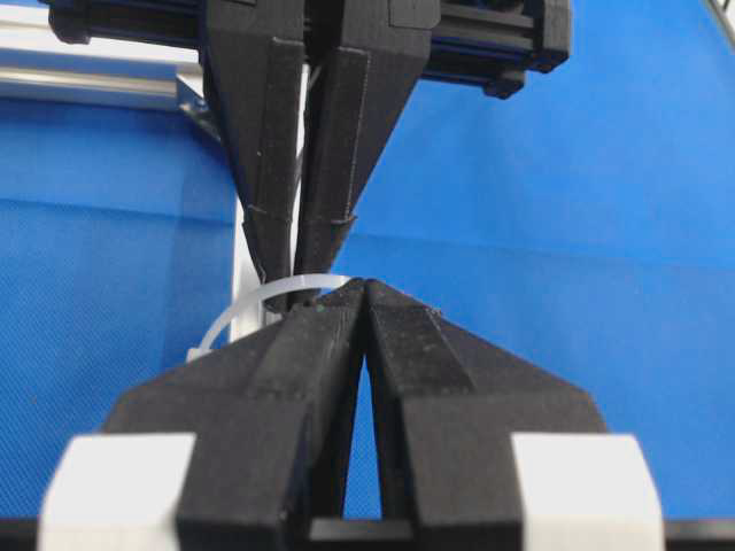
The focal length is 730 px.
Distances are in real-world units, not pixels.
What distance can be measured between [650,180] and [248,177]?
258 millimetres

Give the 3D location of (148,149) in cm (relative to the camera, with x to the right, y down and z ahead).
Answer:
(-9.1, -5.4, 32.4)

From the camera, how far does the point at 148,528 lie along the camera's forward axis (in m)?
0.060

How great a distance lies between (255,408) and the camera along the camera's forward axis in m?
0.073

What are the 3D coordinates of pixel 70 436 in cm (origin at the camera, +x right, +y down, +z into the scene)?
(-9.2, 5.4, 23.7)

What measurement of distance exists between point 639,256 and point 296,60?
0.220 metres

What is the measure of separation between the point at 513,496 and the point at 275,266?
0.145 meters

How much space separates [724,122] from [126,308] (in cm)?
34.8

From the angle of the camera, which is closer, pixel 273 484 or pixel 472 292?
pixel 273 484

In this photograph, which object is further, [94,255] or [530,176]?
[530,176]

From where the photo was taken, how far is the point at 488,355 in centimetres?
9.1

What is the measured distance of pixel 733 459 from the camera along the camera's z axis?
0.281 m

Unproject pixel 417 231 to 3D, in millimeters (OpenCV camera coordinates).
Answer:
(28, -17, 322)

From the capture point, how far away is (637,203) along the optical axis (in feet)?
1.185

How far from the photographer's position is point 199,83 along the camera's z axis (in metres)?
0.321

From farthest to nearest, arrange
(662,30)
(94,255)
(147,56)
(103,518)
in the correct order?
(662,30)
(147,56)
(94,255)
(103,518)

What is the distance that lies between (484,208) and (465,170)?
0.082 feet

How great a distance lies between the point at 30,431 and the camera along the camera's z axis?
23.6cm

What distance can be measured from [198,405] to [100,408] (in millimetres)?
189

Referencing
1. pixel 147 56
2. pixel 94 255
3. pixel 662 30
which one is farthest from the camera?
pixel 662 30

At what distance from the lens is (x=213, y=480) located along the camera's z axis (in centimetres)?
6.4

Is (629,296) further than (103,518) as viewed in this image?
Yes

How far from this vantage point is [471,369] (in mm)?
85
